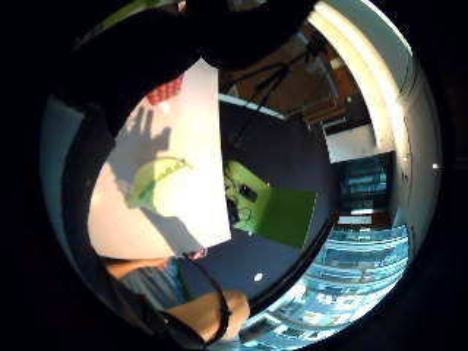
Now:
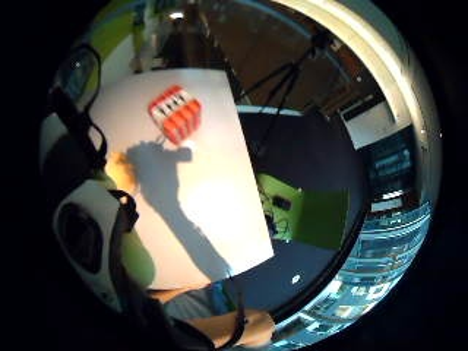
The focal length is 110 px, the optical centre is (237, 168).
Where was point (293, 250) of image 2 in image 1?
[257, 245]
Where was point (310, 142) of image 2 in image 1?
[287, 145]
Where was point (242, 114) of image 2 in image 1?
[225, 104]
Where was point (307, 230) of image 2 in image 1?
[271, 223]
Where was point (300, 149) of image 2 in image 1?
[276, 149]
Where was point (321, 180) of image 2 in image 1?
[291, 182]
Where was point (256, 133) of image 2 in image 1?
[236, 125]
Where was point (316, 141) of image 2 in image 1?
[293, 145]
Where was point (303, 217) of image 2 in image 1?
[268, 210]
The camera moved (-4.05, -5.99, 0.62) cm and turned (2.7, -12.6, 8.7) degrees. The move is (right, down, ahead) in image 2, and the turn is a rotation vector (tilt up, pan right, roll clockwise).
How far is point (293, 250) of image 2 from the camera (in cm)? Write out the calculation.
Match in image 1: (257, 245)
Lens distortion: too large to triangulate
Estimated depth: about 128.5 cm
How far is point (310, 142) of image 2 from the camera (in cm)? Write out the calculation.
Match in image 1: (287, 145)
Lens distortion: too large to triangulate
Estimated depth: about 186.7 cm
